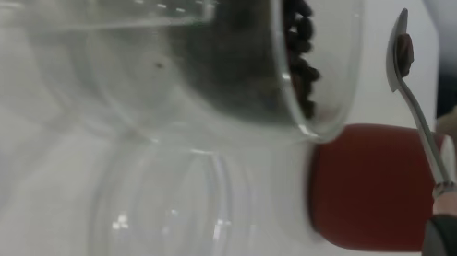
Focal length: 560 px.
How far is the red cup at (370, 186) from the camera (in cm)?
38.1
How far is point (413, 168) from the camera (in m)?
0.359
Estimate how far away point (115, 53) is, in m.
0.212
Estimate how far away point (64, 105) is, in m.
0.193
